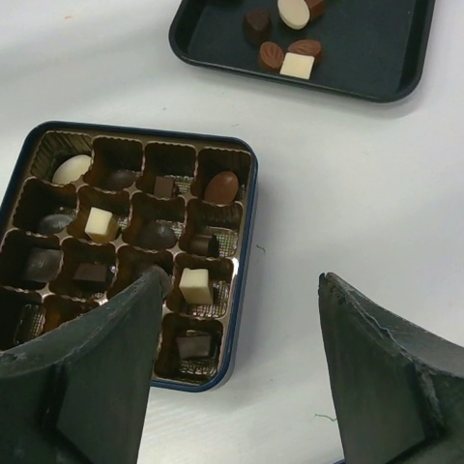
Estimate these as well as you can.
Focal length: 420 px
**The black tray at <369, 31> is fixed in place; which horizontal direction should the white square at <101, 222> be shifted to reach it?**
right

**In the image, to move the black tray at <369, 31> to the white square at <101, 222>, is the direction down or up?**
down

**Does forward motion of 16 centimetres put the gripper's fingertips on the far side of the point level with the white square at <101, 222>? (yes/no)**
yes

